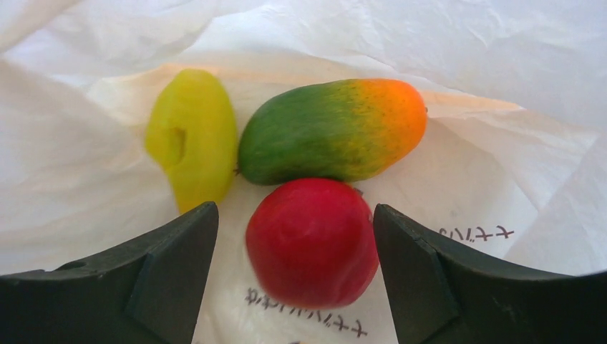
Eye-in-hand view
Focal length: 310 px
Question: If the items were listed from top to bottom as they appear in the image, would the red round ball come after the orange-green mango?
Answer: yes

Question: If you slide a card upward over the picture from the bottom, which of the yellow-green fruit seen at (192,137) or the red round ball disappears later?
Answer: the yellow-green fruit

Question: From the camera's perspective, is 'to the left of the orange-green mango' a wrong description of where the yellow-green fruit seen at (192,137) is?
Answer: no

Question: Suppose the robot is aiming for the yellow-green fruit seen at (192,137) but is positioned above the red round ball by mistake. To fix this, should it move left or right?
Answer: left

